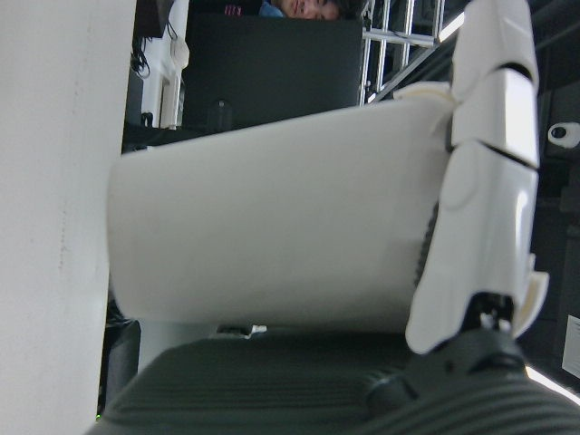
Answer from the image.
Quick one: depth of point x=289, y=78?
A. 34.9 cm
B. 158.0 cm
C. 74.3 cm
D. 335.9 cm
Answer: C
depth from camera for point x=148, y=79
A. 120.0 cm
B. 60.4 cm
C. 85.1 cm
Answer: C
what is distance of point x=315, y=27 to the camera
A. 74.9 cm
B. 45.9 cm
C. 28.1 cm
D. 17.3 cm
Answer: A
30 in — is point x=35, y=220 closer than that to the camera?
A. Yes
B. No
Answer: A
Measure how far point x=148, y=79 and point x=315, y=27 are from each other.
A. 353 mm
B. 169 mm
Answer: A
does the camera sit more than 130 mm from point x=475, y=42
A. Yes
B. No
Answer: B
